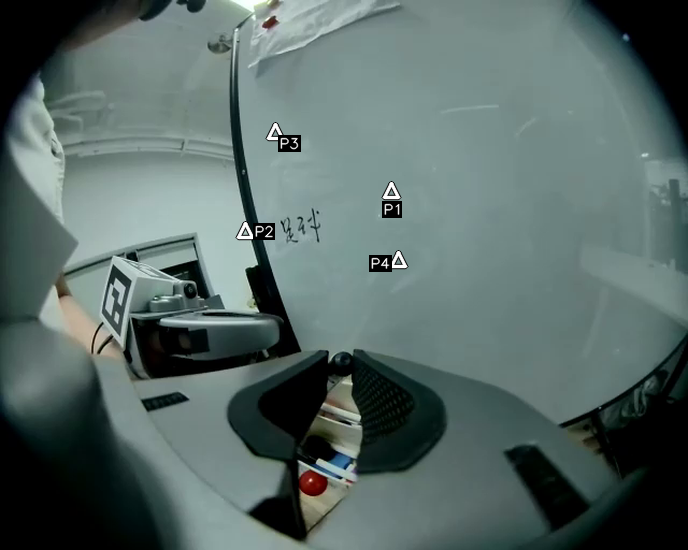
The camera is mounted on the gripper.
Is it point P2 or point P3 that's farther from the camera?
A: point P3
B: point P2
B
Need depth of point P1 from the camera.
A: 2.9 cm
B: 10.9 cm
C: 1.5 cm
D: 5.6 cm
B
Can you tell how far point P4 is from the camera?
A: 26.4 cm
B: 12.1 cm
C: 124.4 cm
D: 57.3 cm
B
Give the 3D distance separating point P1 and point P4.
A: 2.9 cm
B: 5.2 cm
B
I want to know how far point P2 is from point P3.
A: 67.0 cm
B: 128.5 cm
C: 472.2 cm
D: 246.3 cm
D
